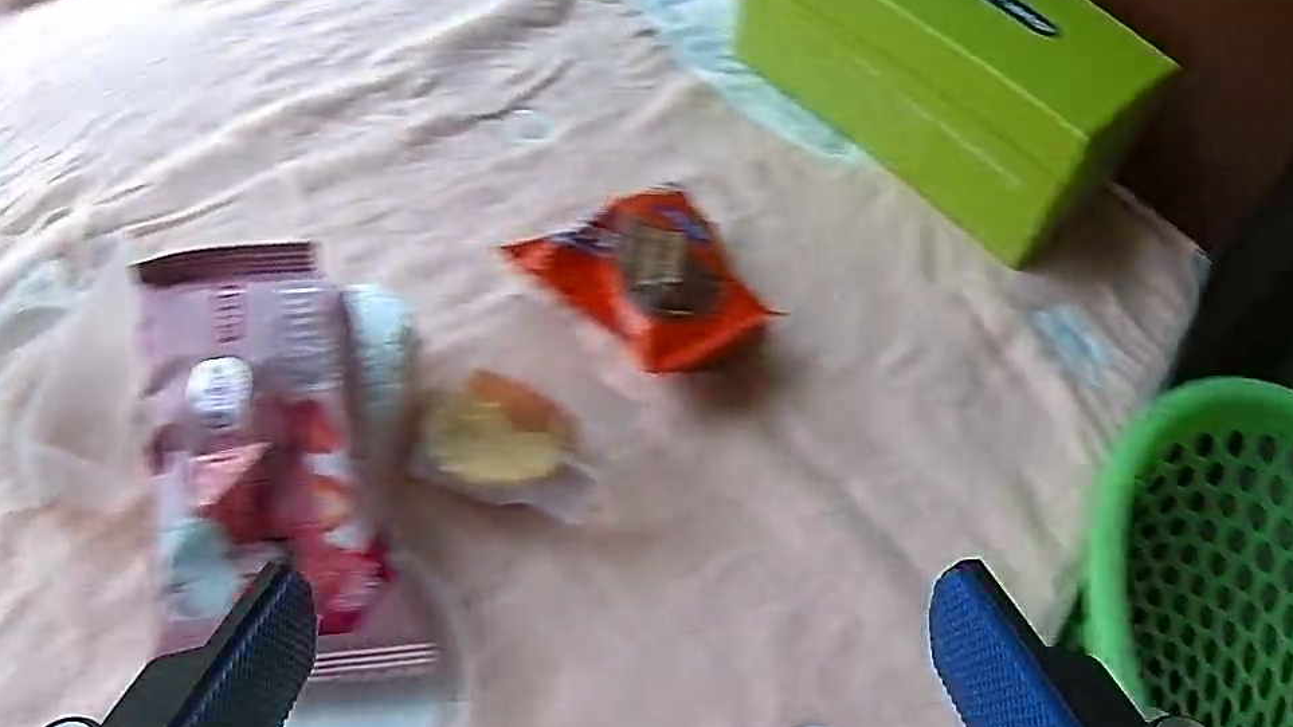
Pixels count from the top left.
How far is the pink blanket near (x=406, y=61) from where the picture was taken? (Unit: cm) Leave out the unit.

40.4

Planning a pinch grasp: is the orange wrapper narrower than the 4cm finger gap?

Nope.

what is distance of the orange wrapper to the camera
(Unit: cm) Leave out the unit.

29.2

